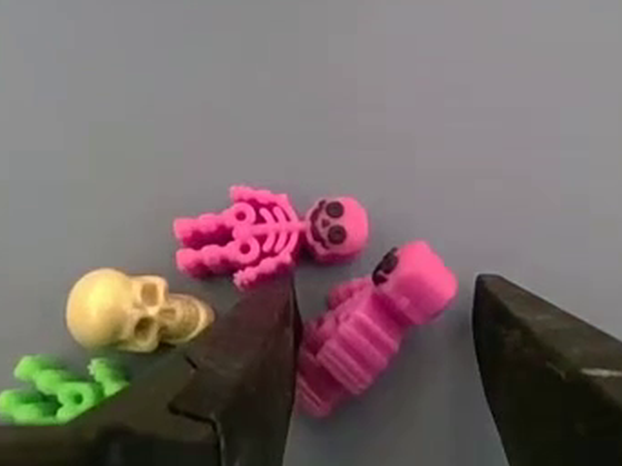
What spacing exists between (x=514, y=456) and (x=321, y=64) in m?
0.081

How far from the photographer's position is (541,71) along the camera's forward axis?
0.121 metres

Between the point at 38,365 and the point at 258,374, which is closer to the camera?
the point at 258,374

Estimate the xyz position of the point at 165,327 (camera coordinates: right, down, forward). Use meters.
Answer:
(-0.025, 0.016, 0.102)

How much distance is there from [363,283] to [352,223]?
0.46 inches

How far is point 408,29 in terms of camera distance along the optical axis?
0.124 meters

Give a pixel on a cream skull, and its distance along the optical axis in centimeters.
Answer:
(135, 310), 9.8 centimeters

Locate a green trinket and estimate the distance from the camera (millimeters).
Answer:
(60,392), 99 millimeters

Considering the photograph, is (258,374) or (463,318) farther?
(463,318)

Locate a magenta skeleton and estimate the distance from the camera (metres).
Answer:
[370,327], 0.099 metres

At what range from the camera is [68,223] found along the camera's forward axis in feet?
0.374

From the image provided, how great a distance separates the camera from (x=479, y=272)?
0.364 ft

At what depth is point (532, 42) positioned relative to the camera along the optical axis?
0.123 m

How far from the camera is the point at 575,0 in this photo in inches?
4.94

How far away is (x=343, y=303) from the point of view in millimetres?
105

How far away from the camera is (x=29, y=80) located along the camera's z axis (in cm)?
12.1

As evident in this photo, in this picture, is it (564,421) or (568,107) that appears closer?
(564,421)

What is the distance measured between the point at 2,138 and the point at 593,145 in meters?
0.119

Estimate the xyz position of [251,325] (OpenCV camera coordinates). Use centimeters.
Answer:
(-0.9, 1.3, 8.6)
